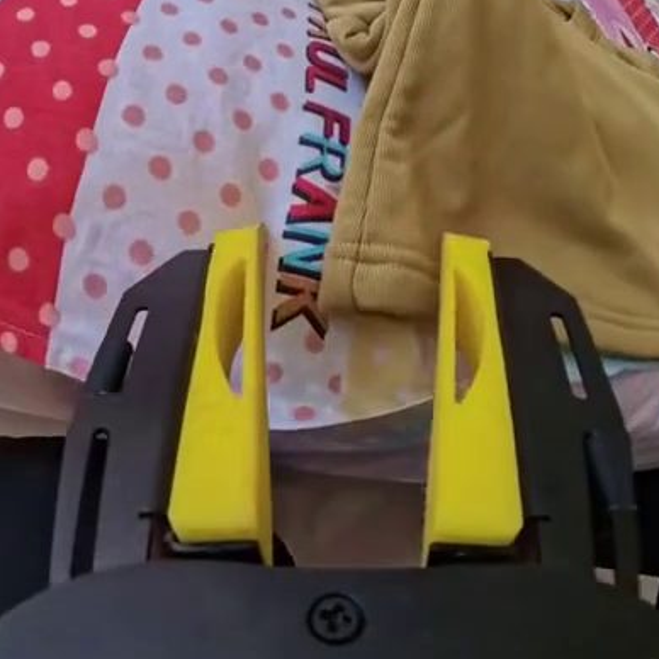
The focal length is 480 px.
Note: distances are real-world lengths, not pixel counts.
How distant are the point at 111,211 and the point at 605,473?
6.51 inches

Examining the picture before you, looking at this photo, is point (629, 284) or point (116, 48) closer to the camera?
point (116, 48)

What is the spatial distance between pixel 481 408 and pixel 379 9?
200 millimetres

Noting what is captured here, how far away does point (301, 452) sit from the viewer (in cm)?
22.4

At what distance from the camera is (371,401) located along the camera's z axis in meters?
0.205

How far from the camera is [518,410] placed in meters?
0.080

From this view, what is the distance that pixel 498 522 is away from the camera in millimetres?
67

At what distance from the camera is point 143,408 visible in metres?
0.081

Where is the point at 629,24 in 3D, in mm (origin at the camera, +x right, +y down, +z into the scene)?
(433, -424, 510)

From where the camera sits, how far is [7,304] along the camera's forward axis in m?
0.157

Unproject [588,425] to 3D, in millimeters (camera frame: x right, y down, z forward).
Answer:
(45, 18, 77)

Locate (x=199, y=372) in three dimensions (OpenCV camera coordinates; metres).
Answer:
(-0.024, 0.008, 0.087)

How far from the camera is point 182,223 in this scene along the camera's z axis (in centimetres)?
16.9

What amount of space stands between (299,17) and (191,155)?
0.108 metres

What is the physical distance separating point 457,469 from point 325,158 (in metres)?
0.153

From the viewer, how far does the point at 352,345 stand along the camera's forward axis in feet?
0.647

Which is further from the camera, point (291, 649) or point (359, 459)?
point (359, 459)

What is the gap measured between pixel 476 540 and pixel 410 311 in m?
0.133

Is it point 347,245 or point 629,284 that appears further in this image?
point 629,284

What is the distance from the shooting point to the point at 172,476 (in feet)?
0.243

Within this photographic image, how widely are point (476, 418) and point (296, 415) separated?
12.7 centimetres

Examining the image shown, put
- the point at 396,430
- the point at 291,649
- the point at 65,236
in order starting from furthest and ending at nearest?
the point at 396,430
the point at 65,236
the point at 291,649

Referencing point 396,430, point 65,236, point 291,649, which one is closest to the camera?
point 291,649
